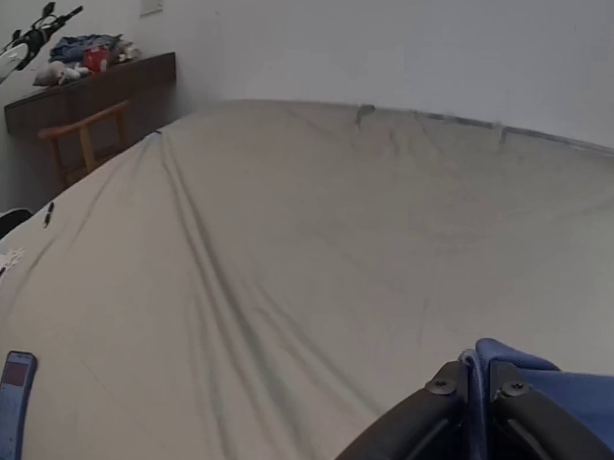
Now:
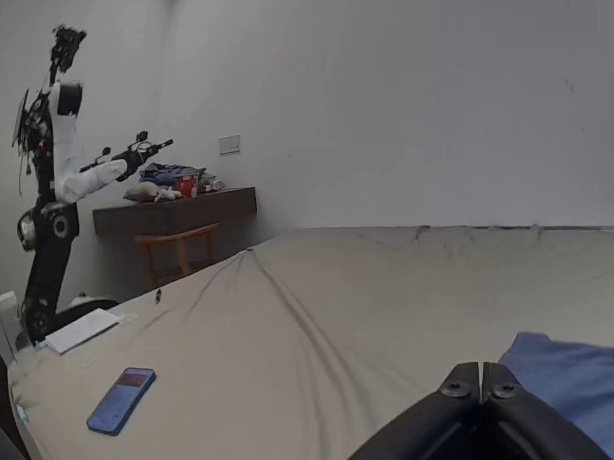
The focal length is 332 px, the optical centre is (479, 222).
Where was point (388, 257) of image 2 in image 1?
[318, 147]
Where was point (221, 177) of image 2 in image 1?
[138, 43]
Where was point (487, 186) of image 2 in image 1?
[450, 69]
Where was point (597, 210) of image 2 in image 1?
[569, 121]
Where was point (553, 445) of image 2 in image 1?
on the gripper
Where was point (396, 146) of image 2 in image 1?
[346, 7]
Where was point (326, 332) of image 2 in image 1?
[226, 276]
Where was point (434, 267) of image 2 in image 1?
[375, 168]
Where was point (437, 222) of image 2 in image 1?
[383, 103]
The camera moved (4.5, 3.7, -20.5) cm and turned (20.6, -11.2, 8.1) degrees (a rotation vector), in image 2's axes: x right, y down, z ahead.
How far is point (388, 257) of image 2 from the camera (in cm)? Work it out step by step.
In image 1: (318, 147)
Lens distortion: too large to triangulate
Depth by eye ≈ 105.7 cm
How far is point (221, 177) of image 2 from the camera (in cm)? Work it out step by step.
In image 1: (138, 43)
Lens distortion: too large to triangulate
Depth by eye ≈ 153.7 cm
